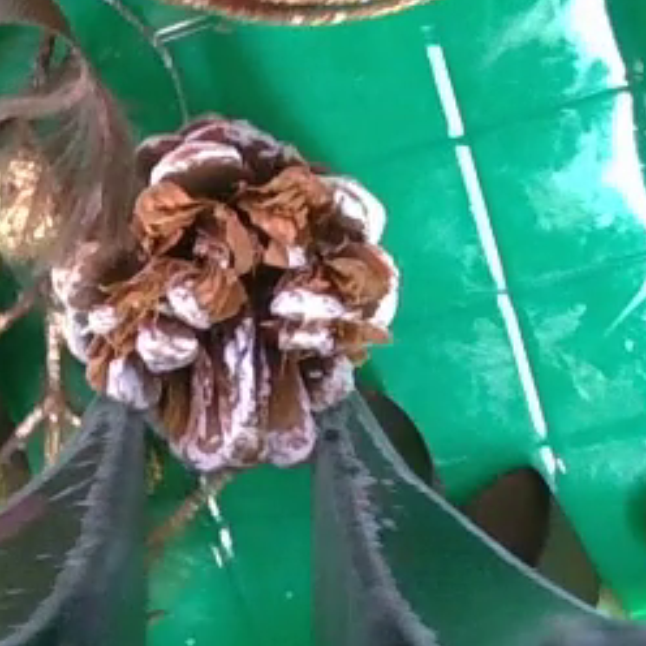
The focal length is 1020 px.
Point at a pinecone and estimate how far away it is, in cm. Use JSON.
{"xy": [230, 321], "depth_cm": 12.7}
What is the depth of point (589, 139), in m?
0.150
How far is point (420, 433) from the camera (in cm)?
16.2
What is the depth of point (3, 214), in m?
0.142
